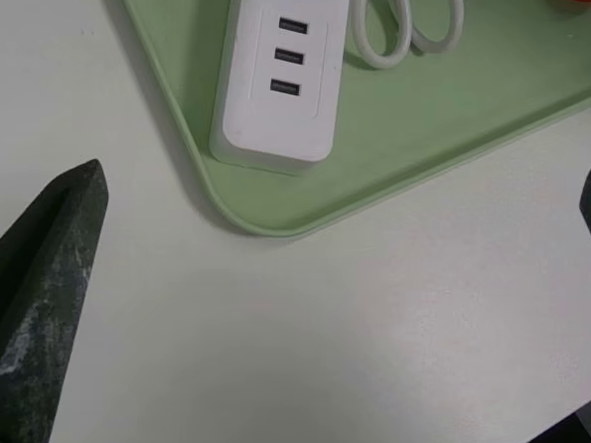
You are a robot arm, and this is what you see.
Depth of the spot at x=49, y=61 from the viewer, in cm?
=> 27.3 cm.
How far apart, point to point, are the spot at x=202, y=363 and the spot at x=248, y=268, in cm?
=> 4.6 cm.
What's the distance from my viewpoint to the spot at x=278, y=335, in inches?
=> 11.4 in.
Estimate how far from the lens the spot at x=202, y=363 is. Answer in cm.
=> 27.8 cm.
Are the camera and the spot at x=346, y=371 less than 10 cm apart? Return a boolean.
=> False
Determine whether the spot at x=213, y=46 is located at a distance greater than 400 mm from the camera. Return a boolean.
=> False
